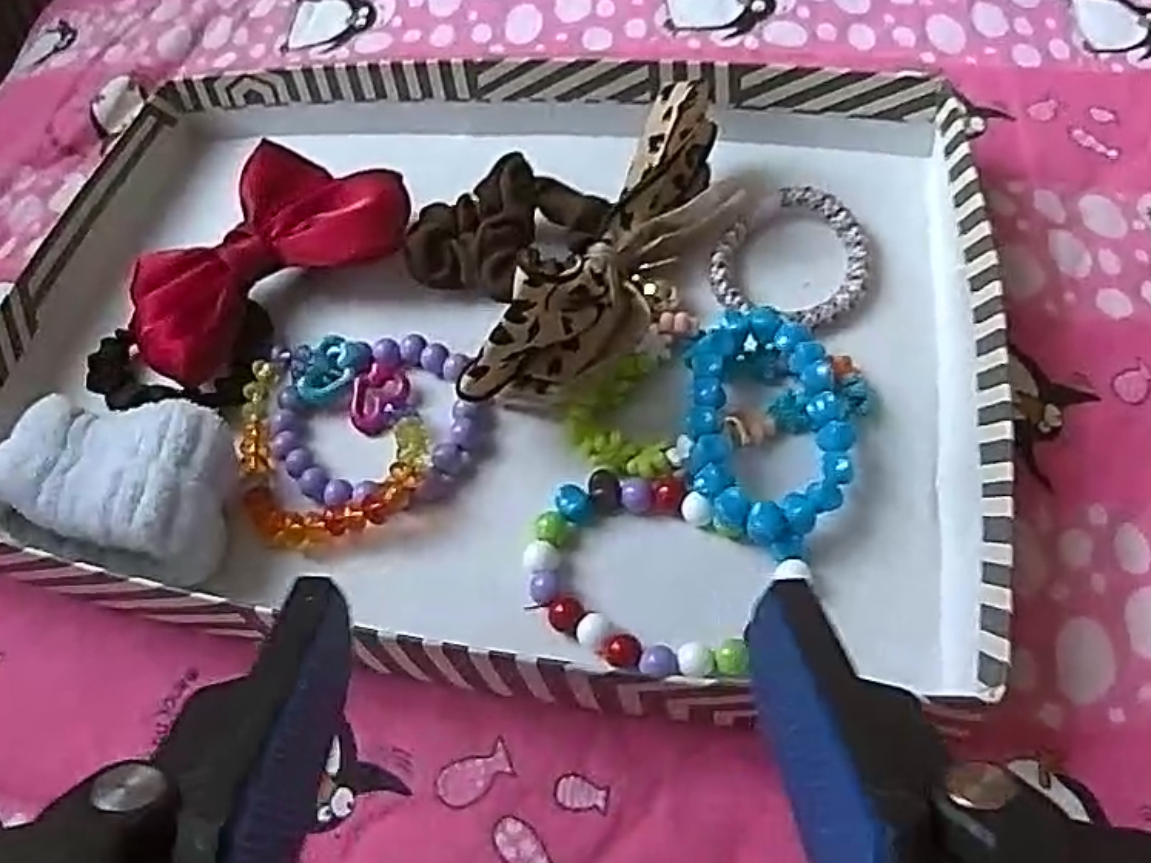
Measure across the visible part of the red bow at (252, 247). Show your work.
Real size ≈ 10.0 cm
Opposite edges: (132, 331), (363, 171)
Size in pixels = √((363 - 132)² + (331 - 171)²) = 281 px
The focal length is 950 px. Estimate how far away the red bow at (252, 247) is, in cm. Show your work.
Distance = focal length × real size / size in pixels = 950 × 10.0 / 281 = 33.8 cm
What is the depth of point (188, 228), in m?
0.373
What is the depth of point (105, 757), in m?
0.235
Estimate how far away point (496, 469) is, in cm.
27.7
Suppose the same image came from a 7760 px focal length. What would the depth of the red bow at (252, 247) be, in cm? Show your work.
Distance = focal length × real size / size in pixels = 7760 × 10.0 / 281 = 276.2 cm
